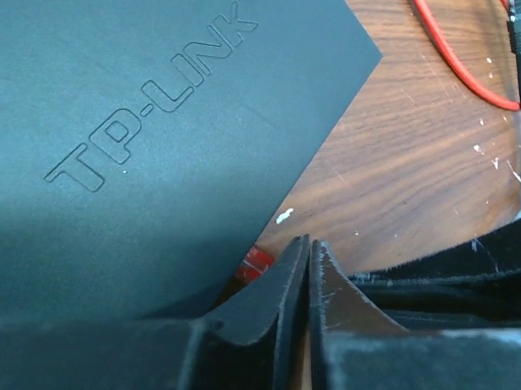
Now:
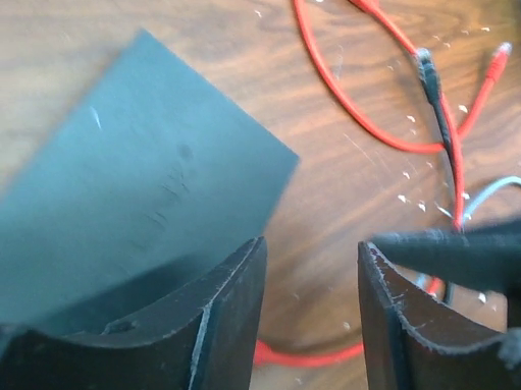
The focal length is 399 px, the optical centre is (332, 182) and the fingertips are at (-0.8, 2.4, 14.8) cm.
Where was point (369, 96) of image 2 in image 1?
[448, 20]
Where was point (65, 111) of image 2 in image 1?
out of view
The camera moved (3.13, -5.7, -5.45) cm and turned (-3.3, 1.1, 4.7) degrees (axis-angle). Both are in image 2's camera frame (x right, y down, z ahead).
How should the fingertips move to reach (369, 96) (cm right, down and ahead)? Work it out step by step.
Match in image 1: (448, 20)
Lens distortion: small
Corrected for the turn = (448, 20) rotated by (3.3, -1.1, -4.7) degrees = (428, -15)
Parallax in y = -15 - 96 = -111 px
Pixels from centre = -15 - 182 = -197 px
Depth = (focal length * move down - pixels from centre * move ahead) / parallax = (399 * (-5.7) - (-197) * (-5.45)) / (-111) = (-2274.3 - 1073.65) / (-111) = -3347.95 / (-111) = 30.2 cm
Right of the camera = (x - centre x) * depth / focal length = (369 - 332) * 30.2 / 399 = 2.8 cm
Down from the camera = (y - centre y) * depth / focal length = (96 - 182) * 30.2 / 399 = -6.5 cm
From the fingertips = (right, down, depth) - fingertips = (2.8, -6.5, 30.2) - (-0.8, 2.4, 14.8) = (3.6, -8.9, 15.4) cm
Is that point where the fingertips would close? no
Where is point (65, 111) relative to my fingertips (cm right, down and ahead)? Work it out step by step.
Match in image 1: out of view, so can't triangulate
Estimated depth ~ 17.3 cm
Right of the camera ~ -11.8 cm
Down from the camera ~ -3.1 cm
From the fingertips = (right, down, depth) - fingertips = (-11.8, -3.1, 17.3) - (-0.8, 2.4, 14.8) = (-11.0, -5.5, 2.5) cm
Is that point where the fingertips would close? no
